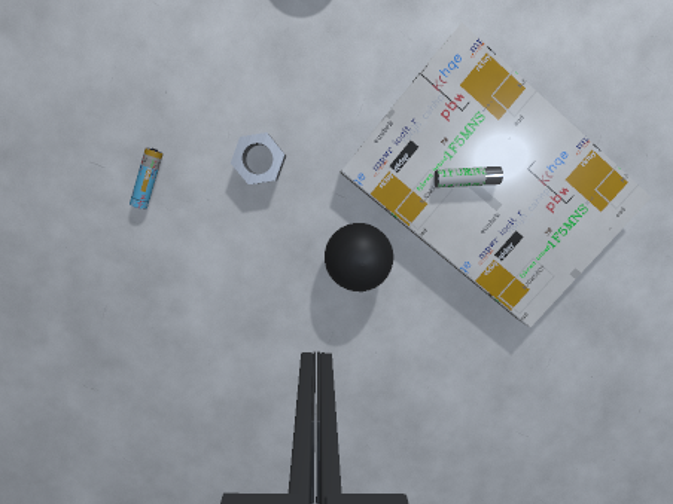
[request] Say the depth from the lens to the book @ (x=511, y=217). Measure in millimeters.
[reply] Roughly 331mm.
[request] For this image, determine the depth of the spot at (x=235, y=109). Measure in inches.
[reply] The spot at (x=235, y=109) sits about 12.9in away.
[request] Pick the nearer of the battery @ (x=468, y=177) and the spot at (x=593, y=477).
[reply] Closer: the battery @ (x=468, y=177)
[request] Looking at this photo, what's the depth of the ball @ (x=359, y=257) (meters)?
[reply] I'd say 0.300m.
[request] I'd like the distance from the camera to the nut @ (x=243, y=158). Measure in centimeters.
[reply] The depth is 32.2cm.
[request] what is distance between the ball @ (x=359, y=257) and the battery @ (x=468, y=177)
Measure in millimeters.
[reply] Roughly 105mm.
